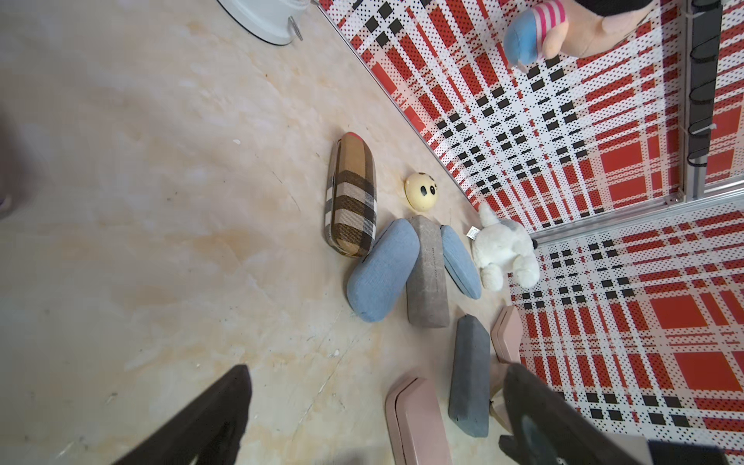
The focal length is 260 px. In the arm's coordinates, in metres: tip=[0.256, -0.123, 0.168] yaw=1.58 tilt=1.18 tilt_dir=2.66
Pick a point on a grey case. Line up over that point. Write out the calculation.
Grey case: pixel (427, 304)
Spot straight below the gripper: (210, 378)
Offset right in the picture ≈ 0.245 m
Offset up in the picture ≈ 0.085 m
Picture right, in the arm's axes = (cos(yaw), sin(yaw)) = (cos(1.58), sin(1.58)) = (-0.009, 1.000)
Picture up, in the arm's axes = (-sin(yaw), cos(yaw)) = (-1.000, -0.009)
Move = offset right * picture right + offset up * picture up = 0.245 * (-0.009, 1.000) + 0.085 * (-1.000, -0.009) = (-0.087, 0.244) m
Target = tip + move = (0.256, -0.123) + (-0.087, 0.244) = (0.169, 0.121) m
Length of the move = sqrt((-0.087)^2 + 0.244^2) = 0.259 m
Lined up already (within 0.02 m)? 0.259 >= 0.02, so no
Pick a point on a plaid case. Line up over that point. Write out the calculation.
Plaid case: pixel (352, 192)
Spot straight below the gripper: (210, 378)
Offset right in the picture ≈ 0.088 m
Offset up in the picture ≈ 0.176 m
Picture right, in the arm's axes = (cos(yaw), sin(yaw)) = (cos(1.58), sin(1.58)) = (-0.009, 1.000)
Picture up, in the arm's axes = (-sin(yaw), cos(yaw)) = (-1.000, -0.009)
Move = offset right * picture right + offset up * picture up = 0.088 * (-0.009, 1.000) + 0.176 * (-1.000, -0.009) = (-0.177, 0.086) m
Target = tip + move = (0.256, -0.123) + (-0.177, 0.086) = (0.079, -0.037) m
Length of the move = sqrt((-0.177)^2 + 0.086^2) = 0.197 m
Lined up already (within 0.02 m)? 0.197 >= 0.02, so no
